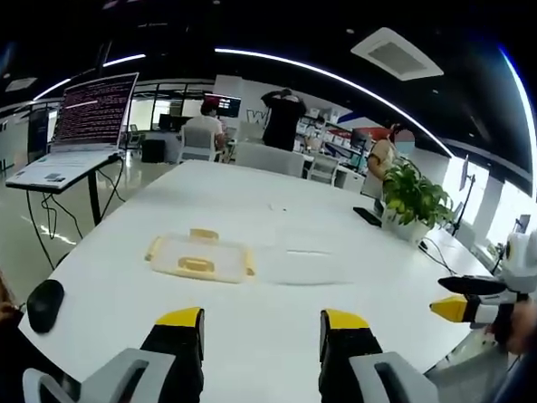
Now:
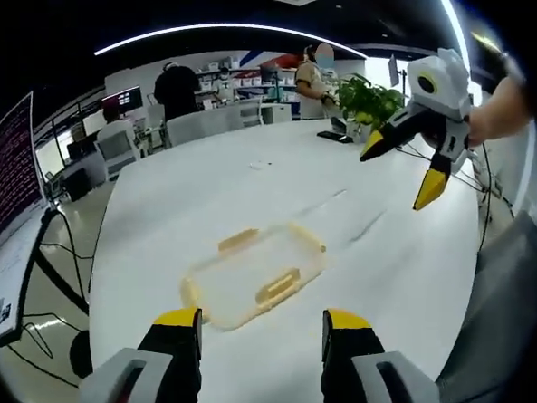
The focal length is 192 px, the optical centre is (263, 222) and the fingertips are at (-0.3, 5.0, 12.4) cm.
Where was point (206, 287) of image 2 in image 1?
[167, 248]
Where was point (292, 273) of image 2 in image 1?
[207, 262]
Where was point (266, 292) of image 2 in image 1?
[185, 262]
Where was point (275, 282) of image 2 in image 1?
[193, 259]
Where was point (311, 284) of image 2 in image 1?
[221, 284]
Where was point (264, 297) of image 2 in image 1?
[183, 265]
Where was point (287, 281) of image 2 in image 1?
[202, 265]
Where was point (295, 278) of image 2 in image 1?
[209, 268]
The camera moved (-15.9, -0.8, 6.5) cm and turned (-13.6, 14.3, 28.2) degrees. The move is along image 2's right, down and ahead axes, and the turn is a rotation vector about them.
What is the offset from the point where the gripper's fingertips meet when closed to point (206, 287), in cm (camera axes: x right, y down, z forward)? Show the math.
Same point in image 1: (167, 248)
Lens distortion: too large to triangulate
Depth by eye ≈ 23.4 cm
Right of the camera ≈ -7.4 cm
Down from the camera ≈ 8.5 cm
From the fingertips = (right, down, depth) − fingertips = (-7.4, 8.5, 23.4) − (-0.3, 5.0, 12.4) = (-7.1, 3.5, 11.0) cm
If I closed now, would that point be between the fingertips? no
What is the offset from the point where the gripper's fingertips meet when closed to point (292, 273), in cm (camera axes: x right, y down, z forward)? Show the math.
Same point in image 1: (207, 262)
Lens distortion: small
With the camera's turn undone = (207, 262) rotated by (13.6, -14.3, -28.2) degrees = (172, 254)
Shift in x = 172 − 292 = -120 px
Pixels from centre = 172 − 263 = -91 px
Depth = (focal length × move right − pixels from centre × move ahead) / shift = (192 × (-15.9) − (-91) × 6.5) / (-120) = (-3052.8 − (-591.5)) / (-120) = -2461.3 / (-120) = 20.5 cm
Right of the camera ≈ 3.2 cm
Down from the camera ≈ 5.7 cm
From the fingertips = (right, down, depth) − fingertips = (3.2, 5.7, 20.5) − (-0.3, 5.0, 12.4) = (3.5, 0.7, 8.1) cm
If I closed now, would that point be between the fingertips? no
